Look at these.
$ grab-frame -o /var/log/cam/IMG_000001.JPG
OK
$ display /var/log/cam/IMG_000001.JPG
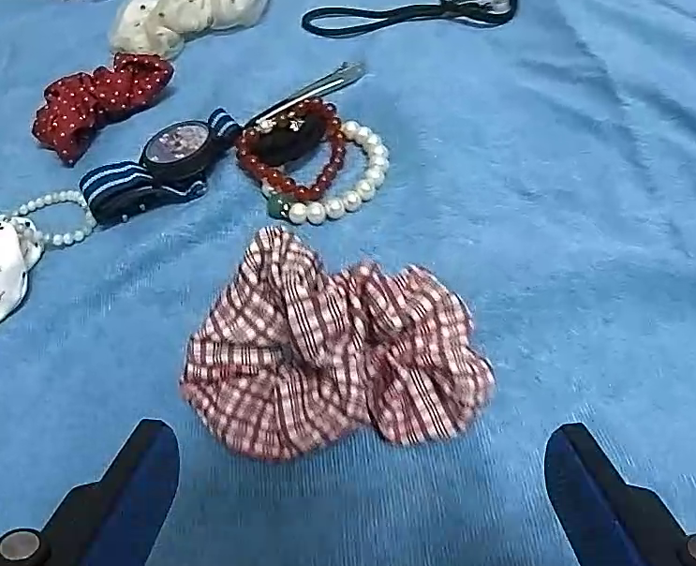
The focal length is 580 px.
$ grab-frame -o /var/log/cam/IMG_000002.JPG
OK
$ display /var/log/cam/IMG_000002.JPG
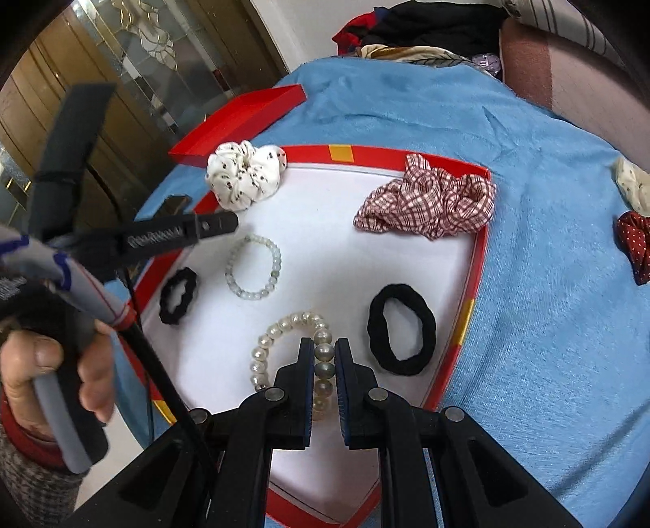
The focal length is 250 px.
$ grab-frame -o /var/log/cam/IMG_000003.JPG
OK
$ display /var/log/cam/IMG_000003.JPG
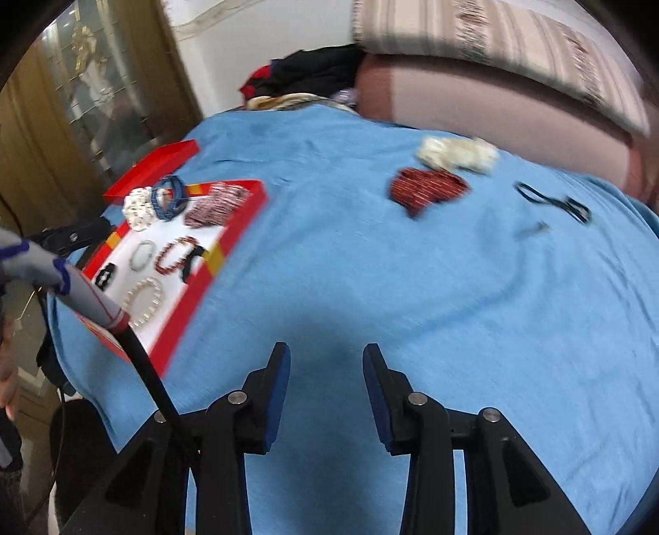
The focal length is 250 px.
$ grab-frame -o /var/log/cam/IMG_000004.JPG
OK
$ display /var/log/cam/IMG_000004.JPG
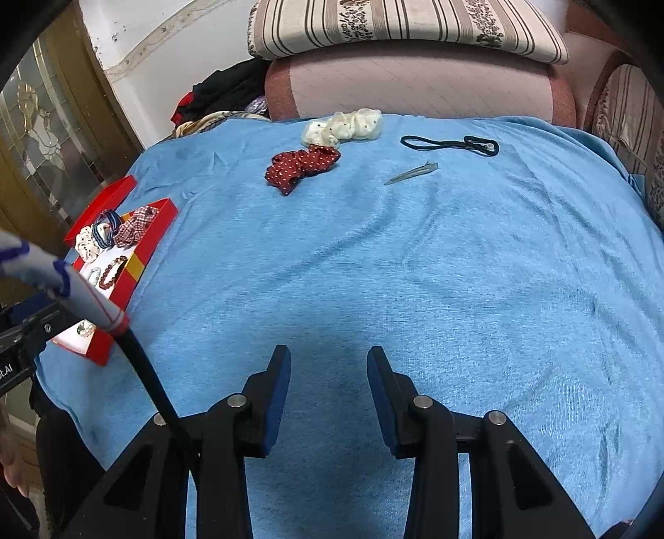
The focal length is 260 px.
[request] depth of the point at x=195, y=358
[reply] Approx. 18.4 centimeters
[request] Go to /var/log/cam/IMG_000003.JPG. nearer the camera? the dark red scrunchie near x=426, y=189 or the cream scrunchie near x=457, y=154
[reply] The dark red scrunchie
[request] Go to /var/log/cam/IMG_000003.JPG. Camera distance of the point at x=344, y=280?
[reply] Approx. 22.6 centimeters
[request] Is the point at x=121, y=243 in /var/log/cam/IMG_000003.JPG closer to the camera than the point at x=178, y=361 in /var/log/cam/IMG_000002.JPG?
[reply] Nope
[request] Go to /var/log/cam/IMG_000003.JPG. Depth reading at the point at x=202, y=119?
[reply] Approx. 91.8 centimeters
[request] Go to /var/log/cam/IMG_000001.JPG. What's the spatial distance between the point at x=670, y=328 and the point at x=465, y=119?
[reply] Approx. 15.8 centimeters
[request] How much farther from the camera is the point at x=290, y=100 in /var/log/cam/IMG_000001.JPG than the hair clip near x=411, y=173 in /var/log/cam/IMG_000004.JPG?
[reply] 4.4 centimeters
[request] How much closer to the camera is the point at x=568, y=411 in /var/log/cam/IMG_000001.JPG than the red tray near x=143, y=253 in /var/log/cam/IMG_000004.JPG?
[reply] 9.2 centimeters
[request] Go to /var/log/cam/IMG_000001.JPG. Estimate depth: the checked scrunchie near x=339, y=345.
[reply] Approx. 17.2 centimeters
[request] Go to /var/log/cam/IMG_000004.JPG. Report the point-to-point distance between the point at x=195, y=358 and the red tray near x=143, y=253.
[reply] Approx. 19.3 centimeters
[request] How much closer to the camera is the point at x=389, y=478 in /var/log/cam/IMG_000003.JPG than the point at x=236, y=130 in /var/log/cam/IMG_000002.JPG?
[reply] 20.5 centimeters
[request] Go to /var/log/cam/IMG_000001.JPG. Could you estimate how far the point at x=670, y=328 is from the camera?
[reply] Approx. 19.3 centimeters
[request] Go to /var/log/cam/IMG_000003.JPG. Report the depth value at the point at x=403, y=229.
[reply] Approx. 25.3 centimeters
